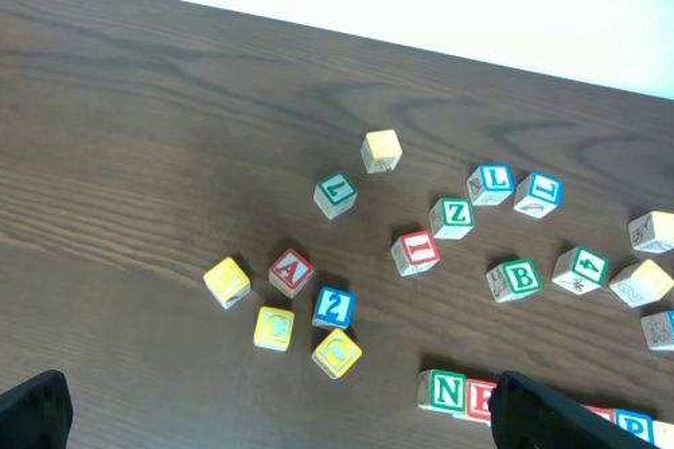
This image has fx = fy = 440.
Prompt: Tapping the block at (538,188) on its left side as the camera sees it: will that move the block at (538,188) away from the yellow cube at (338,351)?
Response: Yes.

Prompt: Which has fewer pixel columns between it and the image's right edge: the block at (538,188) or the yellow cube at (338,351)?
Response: The block.

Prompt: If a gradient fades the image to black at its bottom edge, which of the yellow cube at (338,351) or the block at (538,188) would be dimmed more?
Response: The yellow cube.

